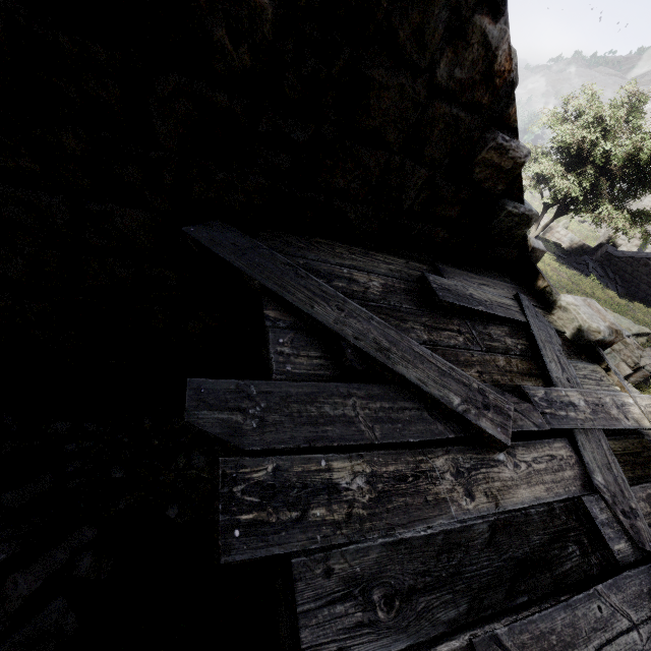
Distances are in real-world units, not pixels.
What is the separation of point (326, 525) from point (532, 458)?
1598 millimetres

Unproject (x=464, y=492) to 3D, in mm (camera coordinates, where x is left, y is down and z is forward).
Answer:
(-770, 928, 1805)

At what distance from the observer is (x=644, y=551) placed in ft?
6.75

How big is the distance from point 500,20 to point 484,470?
9.46 ft

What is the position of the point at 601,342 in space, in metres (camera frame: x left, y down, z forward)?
(-3.20, 0.19, 3.78)

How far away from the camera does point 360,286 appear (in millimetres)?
2754

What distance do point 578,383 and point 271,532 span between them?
3.09 metres

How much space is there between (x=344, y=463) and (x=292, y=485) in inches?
11.7

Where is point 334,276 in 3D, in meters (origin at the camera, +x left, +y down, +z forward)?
(-0.07, -0.41, 2.69)

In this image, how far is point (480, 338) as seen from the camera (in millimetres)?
3004

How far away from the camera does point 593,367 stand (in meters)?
3.52

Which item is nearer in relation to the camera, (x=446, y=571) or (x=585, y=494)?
(x=446, y=571)

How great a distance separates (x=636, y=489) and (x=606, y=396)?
94 cm

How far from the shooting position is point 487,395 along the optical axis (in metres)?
2.18

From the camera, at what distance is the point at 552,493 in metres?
2.07

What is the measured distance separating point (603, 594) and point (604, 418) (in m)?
1.54

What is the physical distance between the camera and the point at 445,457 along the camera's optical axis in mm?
1900

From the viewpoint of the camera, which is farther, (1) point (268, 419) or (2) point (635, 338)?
(2) point (635, 338)

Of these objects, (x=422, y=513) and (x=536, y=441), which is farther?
(x=536, y=441)

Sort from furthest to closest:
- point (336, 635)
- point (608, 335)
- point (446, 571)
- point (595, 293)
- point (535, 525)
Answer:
point (595, 293) > point (608, 335) > point (535, 525) > point (446, 571) > point (336, 635)

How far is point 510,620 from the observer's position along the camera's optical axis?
1.47 meters

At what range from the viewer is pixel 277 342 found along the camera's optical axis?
78.0 inches

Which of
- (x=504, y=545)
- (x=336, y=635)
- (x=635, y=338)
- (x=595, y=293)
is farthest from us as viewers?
(x=595, y=293)
